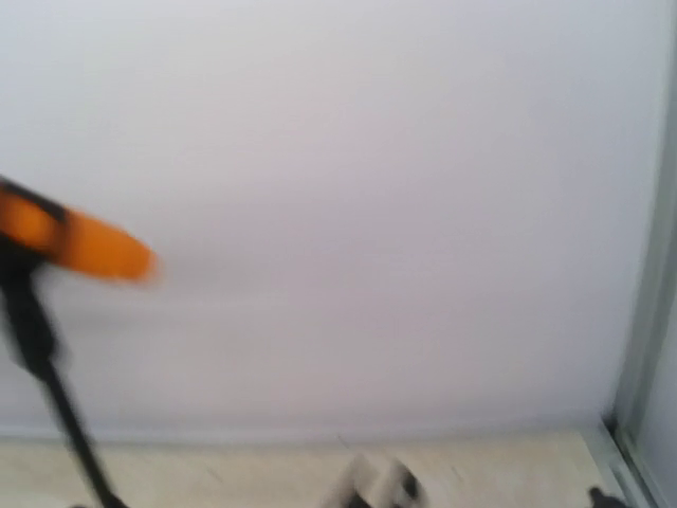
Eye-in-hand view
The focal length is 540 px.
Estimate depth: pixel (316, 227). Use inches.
18.5
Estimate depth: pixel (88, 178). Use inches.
17.8
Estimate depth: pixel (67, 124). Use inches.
17.1
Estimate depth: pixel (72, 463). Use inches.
20.9
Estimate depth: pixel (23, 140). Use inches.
17.3
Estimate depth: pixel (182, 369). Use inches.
21.1
